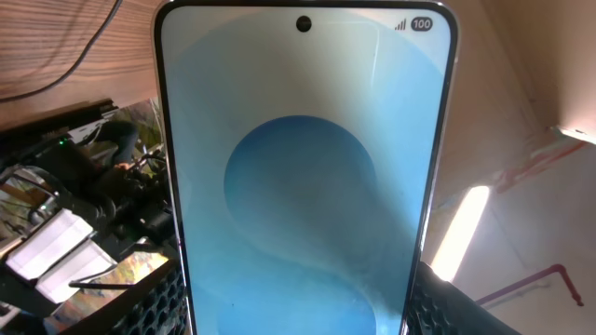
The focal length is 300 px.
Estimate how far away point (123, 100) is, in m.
0.60
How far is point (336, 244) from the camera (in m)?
0.09
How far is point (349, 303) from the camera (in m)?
0.09
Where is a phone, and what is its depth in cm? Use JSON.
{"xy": [304, 82], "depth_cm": 7.1}
